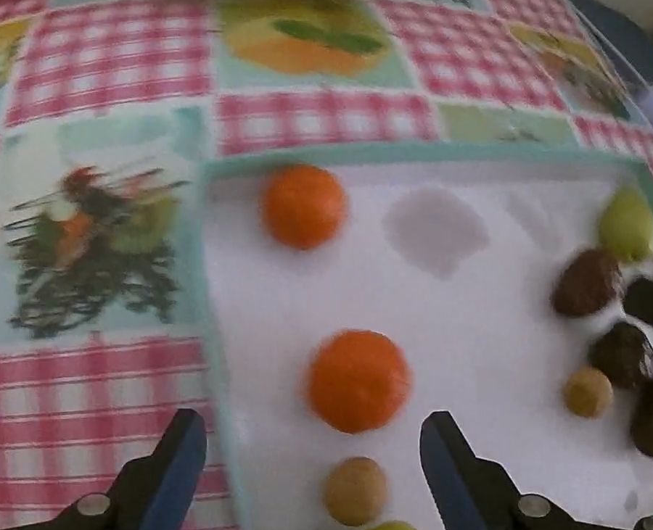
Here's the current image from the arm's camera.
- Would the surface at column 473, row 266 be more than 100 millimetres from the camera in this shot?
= yes
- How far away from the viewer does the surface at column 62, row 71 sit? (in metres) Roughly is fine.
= 0.21
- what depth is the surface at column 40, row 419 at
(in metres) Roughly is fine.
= 0.15
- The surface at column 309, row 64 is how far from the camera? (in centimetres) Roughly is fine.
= 24
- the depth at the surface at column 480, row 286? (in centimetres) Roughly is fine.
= 21
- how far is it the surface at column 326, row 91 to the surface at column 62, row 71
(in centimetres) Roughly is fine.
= 16
